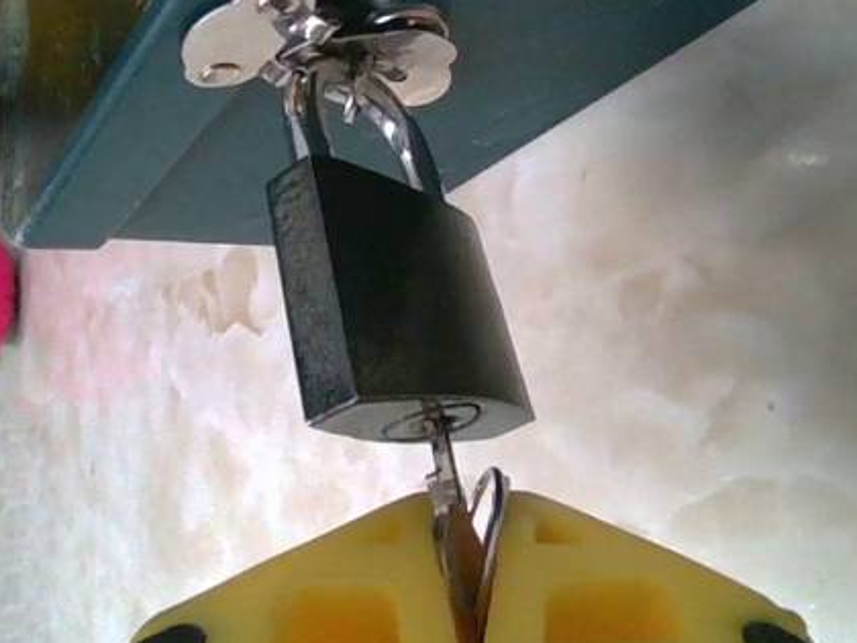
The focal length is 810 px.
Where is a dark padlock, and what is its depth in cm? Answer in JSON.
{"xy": [398, 327], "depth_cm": 7.8}
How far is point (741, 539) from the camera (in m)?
0.112
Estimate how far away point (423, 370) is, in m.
0.077
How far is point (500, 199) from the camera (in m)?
0.154
